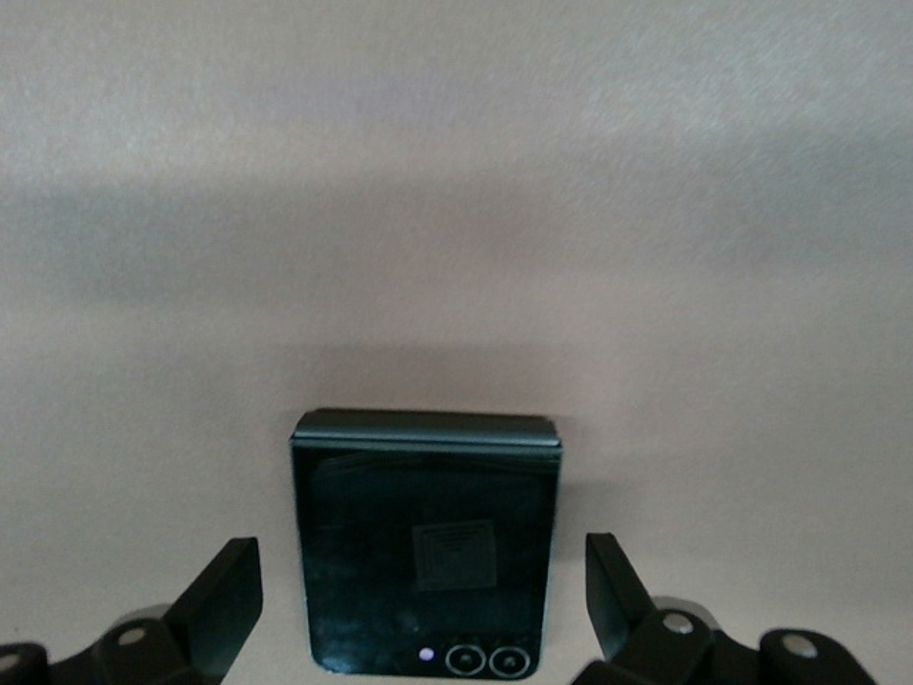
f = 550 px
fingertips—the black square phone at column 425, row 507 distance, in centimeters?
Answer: The straight-line distance between the gripper tips and the black square phone at column 425, row 507 is 2.2 cm.
